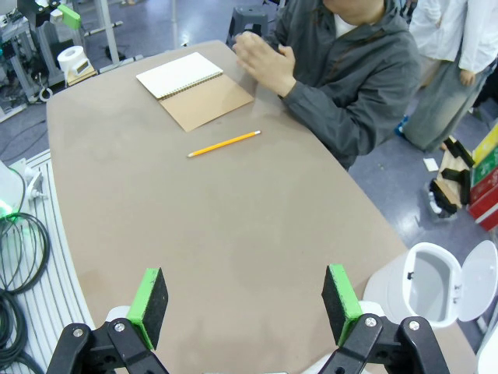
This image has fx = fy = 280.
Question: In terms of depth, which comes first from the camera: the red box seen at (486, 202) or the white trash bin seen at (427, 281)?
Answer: The white trash bin

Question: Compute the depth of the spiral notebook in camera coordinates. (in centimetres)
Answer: About 70.3 cm

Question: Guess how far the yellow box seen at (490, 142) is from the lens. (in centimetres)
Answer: About 183.6 cm

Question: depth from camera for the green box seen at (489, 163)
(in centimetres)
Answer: About 170.5 cm

